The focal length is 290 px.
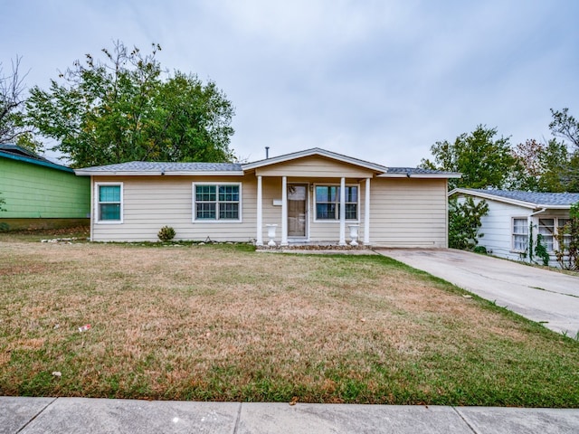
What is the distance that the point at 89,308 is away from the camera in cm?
349

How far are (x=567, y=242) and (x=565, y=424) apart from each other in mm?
11012

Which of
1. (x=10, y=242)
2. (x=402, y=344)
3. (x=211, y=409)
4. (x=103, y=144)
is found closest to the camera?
(x=211, y=409)

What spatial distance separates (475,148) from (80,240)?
93.3 feet

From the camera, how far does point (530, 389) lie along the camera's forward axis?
2014 millimetres

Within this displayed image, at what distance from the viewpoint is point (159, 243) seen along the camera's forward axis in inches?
400

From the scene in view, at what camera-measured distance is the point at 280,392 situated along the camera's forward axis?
1927mm

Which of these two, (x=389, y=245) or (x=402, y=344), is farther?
(x=389, y=245)

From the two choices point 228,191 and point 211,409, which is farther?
point 228,191

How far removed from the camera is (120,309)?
11.4 ft

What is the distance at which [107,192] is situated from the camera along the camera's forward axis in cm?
1057

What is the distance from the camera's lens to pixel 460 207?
39.5ft

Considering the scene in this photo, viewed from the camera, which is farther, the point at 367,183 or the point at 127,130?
the point at 127,130

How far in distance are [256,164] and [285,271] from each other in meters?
4.49

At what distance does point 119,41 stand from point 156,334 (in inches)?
964

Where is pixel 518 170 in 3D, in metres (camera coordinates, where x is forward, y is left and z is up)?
(26.11, -20.90, 4.25)

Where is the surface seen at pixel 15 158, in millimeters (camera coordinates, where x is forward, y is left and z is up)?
(12062, 11524, 2457)

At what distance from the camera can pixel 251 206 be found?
1079 centimetres

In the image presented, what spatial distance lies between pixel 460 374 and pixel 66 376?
2.91m

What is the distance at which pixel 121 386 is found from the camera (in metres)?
1.96

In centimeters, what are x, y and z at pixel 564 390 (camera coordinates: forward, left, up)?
(202, -194, -122)

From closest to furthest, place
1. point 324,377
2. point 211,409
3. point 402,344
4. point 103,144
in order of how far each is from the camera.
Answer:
point 211,409 < point 324,377 < point 402,344 < point 103,144

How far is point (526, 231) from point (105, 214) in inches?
592
